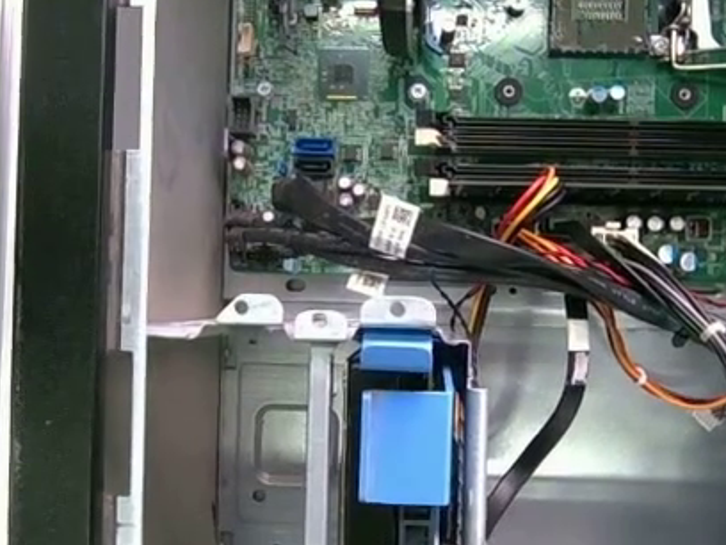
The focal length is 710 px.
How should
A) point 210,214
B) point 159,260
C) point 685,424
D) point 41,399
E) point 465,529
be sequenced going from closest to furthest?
point 41,399
point 465,529
point 159,260
point 210,214
point 685,424

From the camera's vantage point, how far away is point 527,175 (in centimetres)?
29.4

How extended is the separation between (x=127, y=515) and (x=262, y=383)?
0.166 m

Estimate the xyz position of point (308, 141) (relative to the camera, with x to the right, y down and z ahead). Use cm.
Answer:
(-2.3, -5.6, 30.5)

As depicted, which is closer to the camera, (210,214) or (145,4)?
(145,4)

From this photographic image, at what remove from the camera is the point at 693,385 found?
0.310m

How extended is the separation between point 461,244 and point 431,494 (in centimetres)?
9.4

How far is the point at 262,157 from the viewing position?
31.1cm

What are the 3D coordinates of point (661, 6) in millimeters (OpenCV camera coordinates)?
(128, -114, 303)

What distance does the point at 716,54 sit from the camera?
0.981ft

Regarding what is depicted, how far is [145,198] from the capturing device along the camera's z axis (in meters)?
0.159

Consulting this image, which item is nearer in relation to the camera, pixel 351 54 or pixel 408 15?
pixel 408 15

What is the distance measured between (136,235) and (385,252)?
0.331ft

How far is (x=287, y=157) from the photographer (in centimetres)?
31.0

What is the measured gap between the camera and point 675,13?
0.987 feet

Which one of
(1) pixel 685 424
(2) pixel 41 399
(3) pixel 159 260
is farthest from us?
(1) pixel 685 424

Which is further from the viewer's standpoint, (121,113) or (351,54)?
(351,54)

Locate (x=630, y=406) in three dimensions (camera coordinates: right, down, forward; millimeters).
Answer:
(122, 61, 316)

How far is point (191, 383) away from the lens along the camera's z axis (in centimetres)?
27.8

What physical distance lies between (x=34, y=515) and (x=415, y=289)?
0.536 ft

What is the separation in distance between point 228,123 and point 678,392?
23.1 centimetres

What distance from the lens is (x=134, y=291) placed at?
0.519 ft

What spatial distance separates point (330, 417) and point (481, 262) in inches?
3.53
